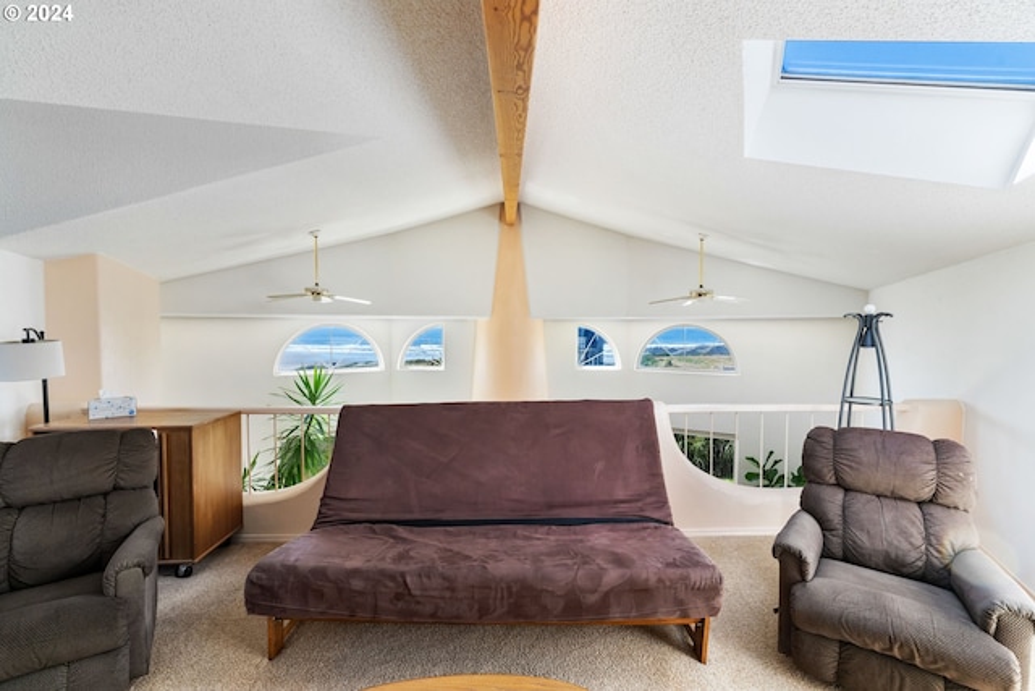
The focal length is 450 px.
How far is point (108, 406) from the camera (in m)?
2.785
